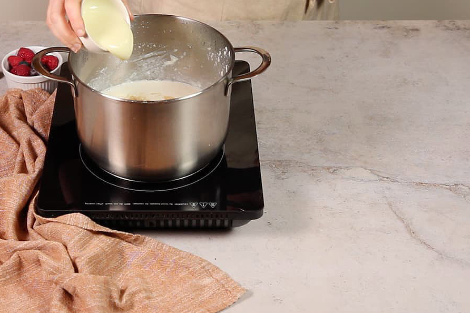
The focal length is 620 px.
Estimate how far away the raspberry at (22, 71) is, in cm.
121.9
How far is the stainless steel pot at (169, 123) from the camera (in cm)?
92.0
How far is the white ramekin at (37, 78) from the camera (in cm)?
122.4
